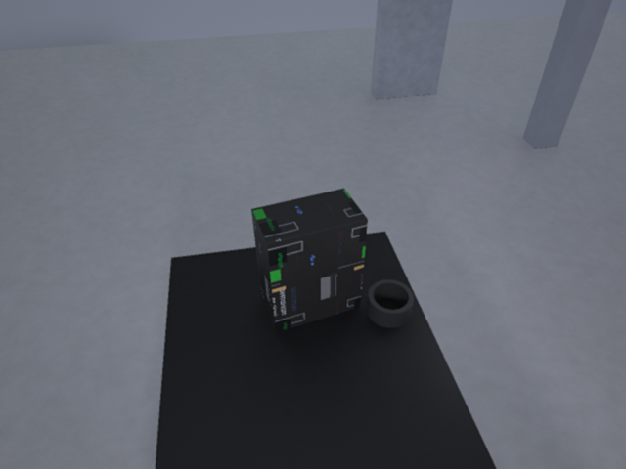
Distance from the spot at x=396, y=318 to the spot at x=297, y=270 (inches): 9.6
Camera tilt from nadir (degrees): 50
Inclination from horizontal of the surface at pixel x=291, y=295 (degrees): 90
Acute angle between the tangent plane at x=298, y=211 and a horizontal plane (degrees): 0
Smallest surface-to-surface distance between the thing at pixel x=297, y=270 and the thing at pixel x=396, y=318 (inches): 0.6
